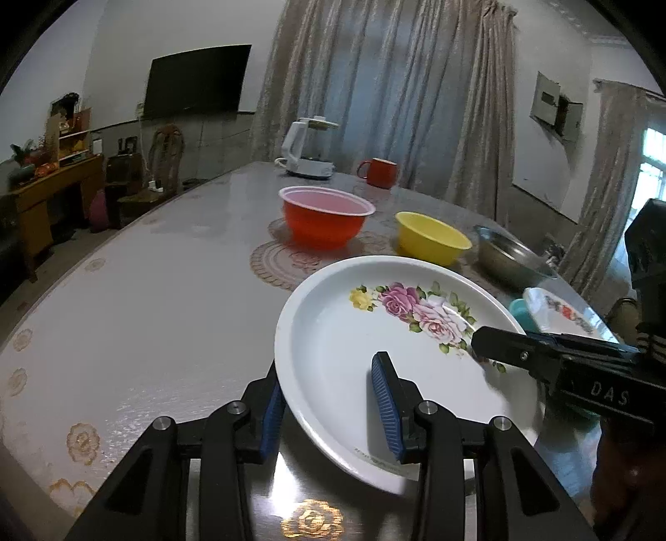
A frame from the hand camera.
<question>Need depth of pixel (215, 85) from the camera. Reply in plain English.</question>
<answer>Pixel (215, 85) sits 137.7 centimetres from the camera.</answer>
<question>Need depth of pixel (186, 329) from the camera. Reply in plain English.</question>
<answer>Pixel (186, 329) sits 15.6 centimetres from the camera.</answer>
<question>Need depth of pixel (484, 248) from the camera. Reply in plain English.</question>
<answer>Pixel (484, 248) sits 34.7 centimetres from the camera.</answer>
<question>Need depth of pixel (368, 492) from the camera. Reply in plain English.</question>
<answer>Pixel (368, 492) sits 9.5 centimetres from the camera.</answer>
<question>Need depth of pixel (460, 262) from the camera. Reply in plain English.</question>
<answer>Pixel (460, 262) sits 36.7 centimetres from the camera.</answer>
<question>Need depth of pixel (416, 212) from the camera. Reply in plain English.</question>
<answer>Pixel (416, 212) sits 58.0 centimetres from the camera.</answer>
